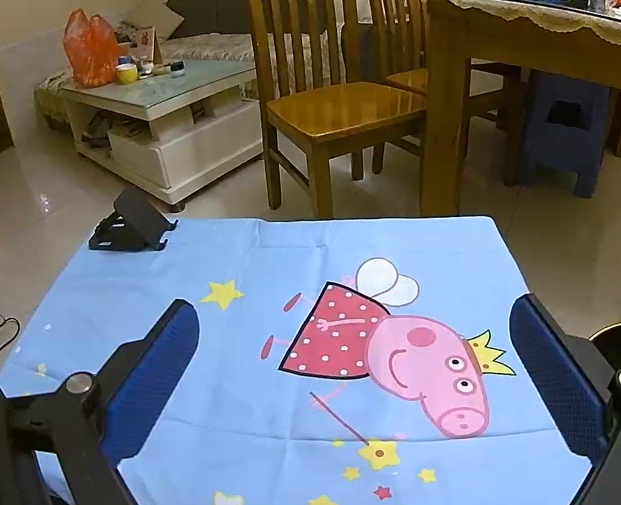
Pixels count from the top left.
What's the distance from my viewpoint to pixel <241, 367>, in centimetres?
about 37.1 cm
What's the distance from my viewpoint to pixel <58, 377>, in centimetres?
about 35.7 cm
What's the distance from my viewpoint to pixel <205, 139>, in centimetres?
about 147.4 cm
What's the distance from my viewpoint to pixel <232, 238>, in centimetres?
about 53.7 cm
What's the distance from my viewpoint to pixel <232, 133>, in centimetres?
about 157.4 cm
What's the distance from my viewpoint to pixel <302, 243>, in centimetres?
about 50.9 cm
